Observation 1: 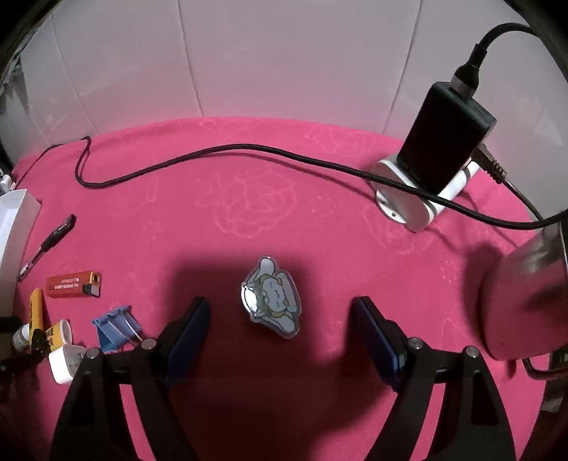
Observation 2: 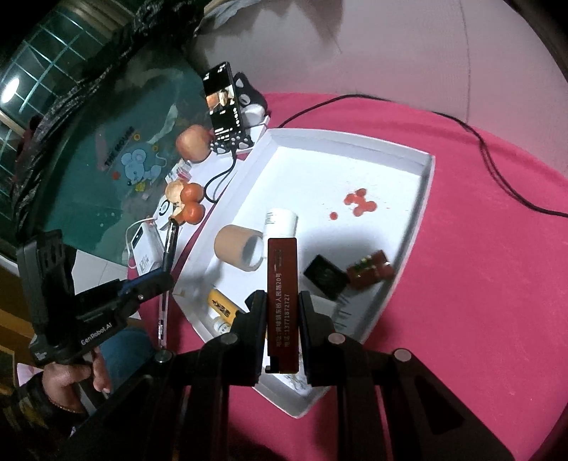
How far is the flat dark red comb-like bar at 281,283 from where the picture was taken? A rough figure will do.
11 centimetres

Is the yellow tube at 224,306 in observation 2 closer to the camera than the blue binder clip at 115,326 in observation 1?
No

